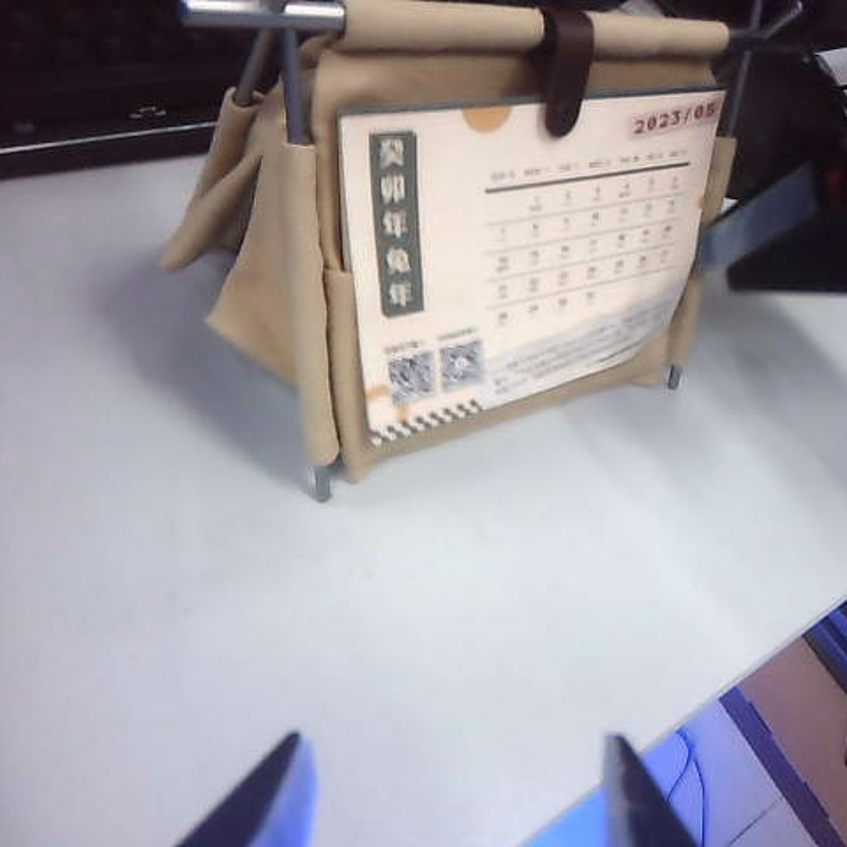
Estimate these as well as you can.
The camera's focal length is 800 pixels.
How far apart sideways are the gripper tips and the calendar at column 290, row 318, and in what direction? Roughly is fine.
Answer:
Left by 69 millimetres
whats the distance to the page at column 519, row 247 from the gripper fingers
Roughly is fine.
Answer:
Approximately 209 millimetres
